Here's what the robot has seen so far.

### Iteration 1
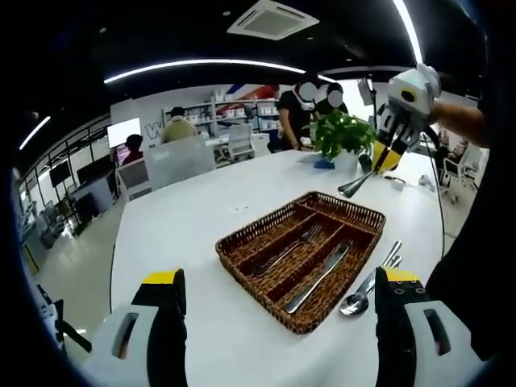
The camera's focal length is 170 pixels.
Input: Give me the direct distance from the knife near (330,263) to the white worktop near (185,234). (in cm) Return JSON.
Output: {"result_cm": 40.1}
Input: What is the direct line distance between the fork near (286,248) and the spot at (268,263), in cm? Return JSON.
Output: {"result_cm": 5.9}
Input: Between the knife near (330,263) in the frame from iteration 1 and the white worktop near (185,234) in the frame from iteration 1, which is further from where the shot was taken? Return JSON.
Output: {"result": "white worktop"}
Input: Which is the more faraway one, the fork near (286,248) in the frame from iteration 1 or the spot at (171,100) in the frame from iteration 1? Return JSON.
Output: {"result": "spot at (171,100) in the frame from iteration 1"}

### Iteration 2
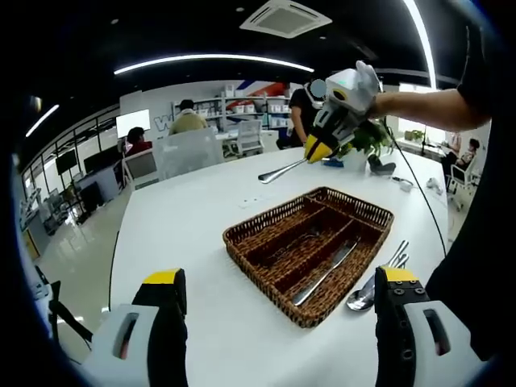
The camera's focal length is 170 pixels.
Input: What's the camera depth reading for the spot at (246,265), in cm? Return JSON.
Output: {"result_cm": 27.1}
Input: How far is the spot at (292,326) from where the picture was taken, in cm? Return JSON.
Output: {"result_cm": 20.1}
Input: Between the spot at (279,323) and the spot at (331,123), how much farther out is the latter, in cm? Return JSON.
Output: {"result_cm": 6.5}
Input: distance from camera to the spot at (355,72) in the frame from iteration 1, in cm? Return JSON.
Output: {"result_cm": 346.9}
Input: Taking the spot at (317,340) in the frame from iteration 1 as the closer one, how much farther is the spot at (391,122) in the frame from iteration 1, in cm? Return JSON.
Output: {"result_cm": 2.7}
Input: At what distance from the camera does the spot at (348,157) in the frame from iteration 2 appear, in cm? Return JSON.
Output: {"result_cm": 79.4}
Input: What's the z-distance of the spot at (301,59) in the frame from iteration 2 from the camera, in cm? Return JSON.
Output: {"result_cm": 330.6}
